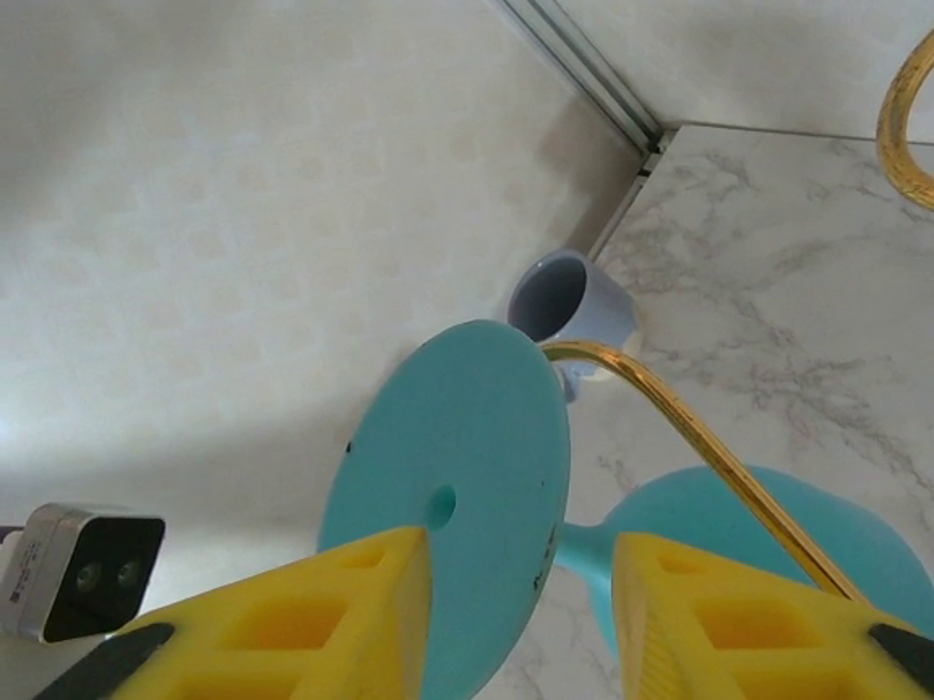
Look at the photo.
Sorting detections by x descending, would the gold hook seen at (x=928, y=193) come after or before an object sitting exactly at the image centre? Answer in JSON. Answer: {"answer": "before"}
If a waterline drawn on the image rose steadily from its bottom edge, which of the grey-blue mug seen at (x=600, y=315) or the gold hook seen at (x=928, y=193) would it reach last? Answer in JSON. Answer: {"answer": "the gold hook"}
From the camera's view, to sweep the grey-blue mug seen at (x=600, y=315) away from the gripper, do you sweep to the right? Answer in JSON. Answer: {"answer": "yes"}
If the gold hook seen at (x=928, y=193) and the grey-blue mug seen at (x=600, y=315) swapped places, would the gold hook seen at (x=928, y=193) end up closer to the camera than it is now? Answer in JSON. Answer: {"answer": "no"}
